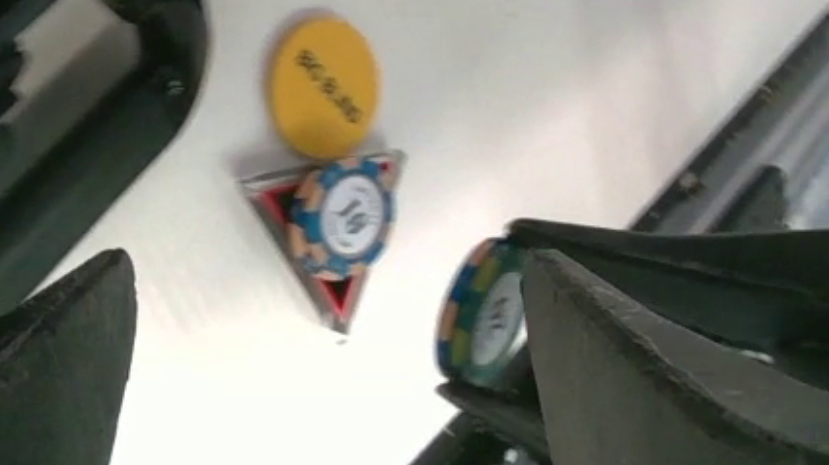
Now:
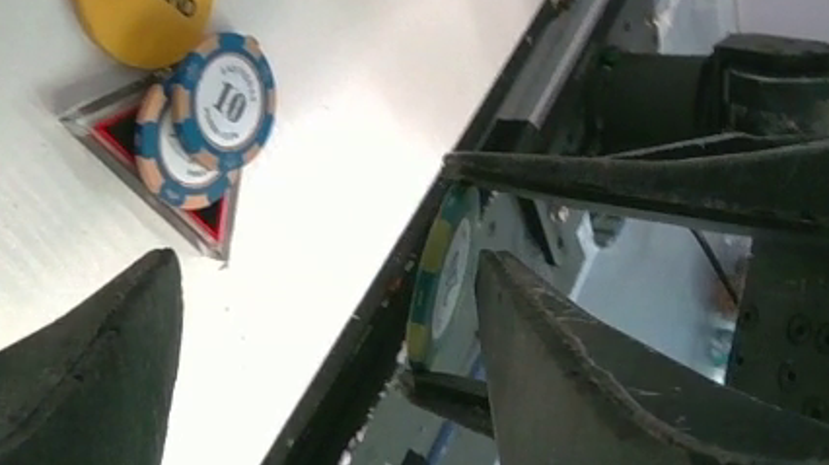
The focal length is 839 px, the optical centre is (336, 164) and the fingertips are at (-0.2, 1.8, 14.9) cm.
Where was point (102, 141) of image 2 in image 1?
[267, 204]
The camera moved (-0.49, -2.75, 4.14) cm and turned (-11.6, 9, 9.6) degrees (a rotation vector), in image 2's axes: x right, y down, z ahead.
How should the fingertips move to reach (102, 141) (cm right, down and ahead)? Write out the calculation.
Match in image 1: (267, 204)
Lens distortion: small
Without the rotation = (267, 204) rotated by (11.6, -9, -9.6) degrees = (124, 55)
Disparity in y = 55 - 141 = -86 px
Pixels from centre = 55 - 164 = -109 px
Depth = (focal length × move down - pixels from centre × move ahead) / disparity = (839 × (-2.75) - (-109) × 4.14) / (-86) = (-2307.25 - (-451.26)) / (-86) = -1855.99 / (-86) = 21.6 cm
Right of the camera = (x - centre x) × depth / focal length = (102 - 336) × 21.6 / 839 = -6.0 cm
Down from the camera = (y - centre y) × depth / focal length = (141 - 164) × 21.6 / 839 = -0.6 cm
Offset = (right, down, depth) - fingertips = (-6.0, -0.6, 21.6) - (-0.2, 1.8, 14.9) = (-5.8, -2.4, 6.7) cm
Between the fingers? no
